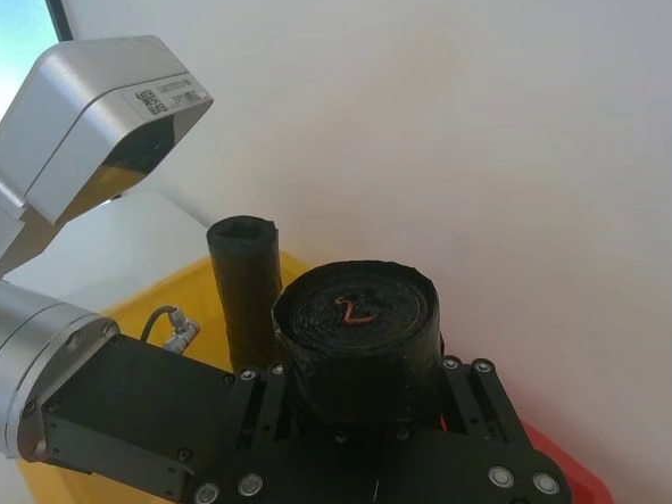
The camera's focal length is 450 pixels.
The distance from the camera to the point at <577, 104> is 0.22 meters.
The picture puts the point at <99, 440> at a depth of 0.15 meters.
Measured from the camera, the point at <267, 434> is 0.12 meters away.
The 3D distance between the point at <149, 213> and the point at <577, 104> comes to 0.53 meters.
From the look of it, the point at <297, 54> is 0.35 meters from the camera.
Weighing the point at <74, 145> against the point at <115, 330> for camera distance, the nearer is the point at <74, 145>.
